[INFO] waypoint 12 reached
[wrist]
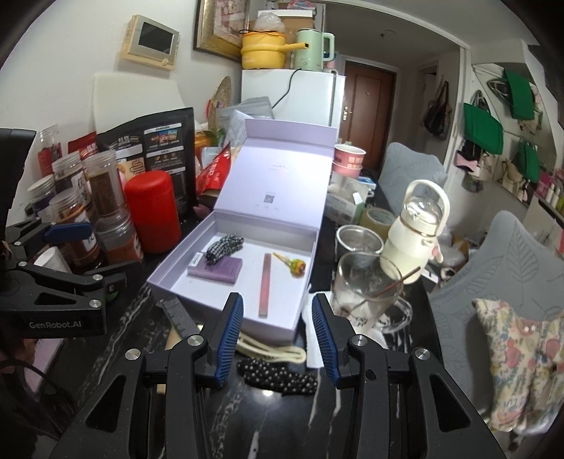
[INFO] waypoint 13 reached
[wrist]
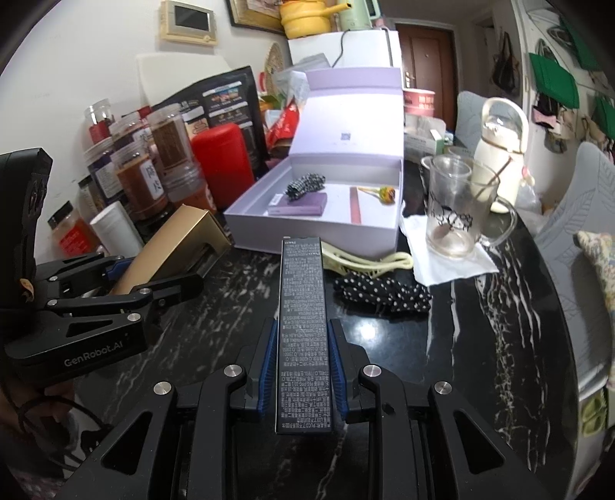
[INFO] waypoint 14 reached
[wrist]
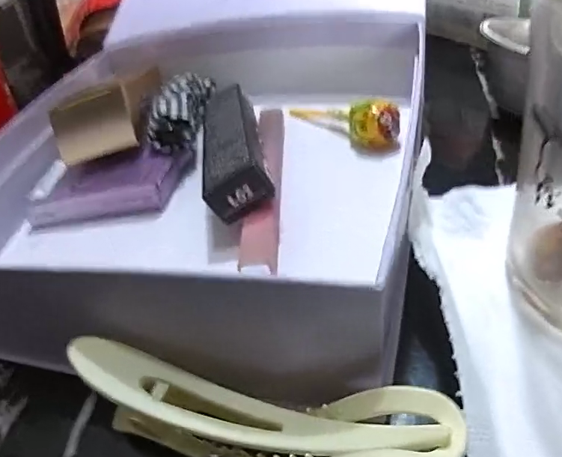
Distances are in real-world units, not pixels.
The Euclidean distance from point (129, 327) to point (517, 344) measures 12.4 cm.
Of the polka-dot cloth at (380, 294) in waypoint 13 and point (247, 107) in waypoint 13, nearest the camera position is the polka-dot cloth at (380, 294) in waypoint 13.
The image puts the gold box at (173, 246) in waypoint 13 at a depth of 13.7 cm.
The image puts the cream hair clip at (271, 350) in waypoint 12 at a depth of 24.8 cm.
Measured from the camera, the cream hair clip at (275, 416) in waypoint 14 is 11.3 cm away.
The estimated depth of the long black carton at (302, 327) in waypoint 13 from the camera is 11.4 cm.
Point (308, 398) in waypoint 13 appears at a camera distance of 8.9 cm.
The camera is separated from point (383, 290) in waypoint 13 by 21.3 cm.
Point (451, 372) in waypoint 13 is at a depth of 16.2 cm.
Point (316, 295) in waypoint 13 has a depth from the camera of 12.7 cm.
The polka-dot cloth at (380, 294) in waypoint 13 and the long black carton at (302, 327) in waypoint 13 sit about 12.4 cm from each other.
